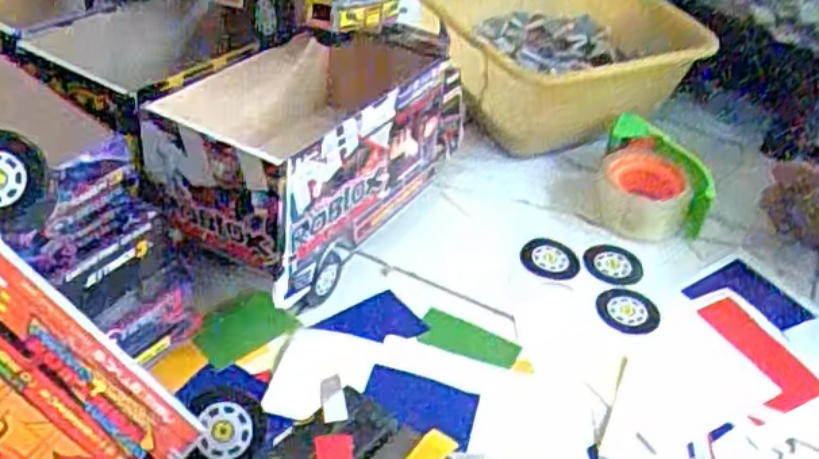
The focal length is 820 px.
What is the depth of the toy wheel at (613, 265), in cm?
79.4
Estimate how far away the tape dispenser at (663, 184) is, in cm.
83.5
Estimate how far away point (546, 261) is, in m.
0.787
